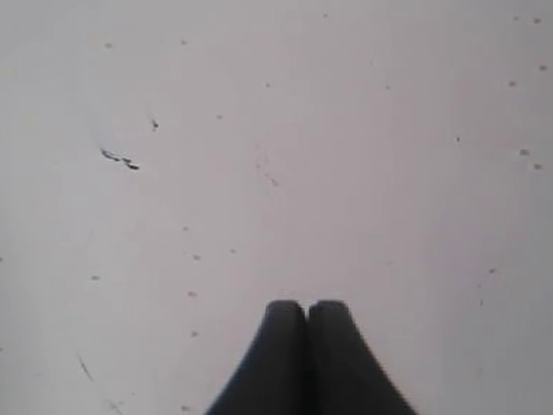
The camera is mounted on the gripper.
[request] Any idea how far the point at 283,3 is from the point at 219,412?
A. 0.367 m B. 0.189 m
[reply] B
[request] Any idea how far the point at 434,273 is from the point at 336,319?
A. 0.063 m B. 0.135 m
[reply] B
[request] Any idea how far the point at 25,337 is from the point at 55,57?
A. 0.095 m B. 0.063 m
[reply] A
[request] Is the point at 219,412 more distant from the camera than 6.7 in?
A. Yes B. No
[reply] B
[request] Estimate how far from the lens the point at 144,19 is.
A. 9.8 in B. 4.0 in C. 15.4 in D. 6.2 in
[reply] A
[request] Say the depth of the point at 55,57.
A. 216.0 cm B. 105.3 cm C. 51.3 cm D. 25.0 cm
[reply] D
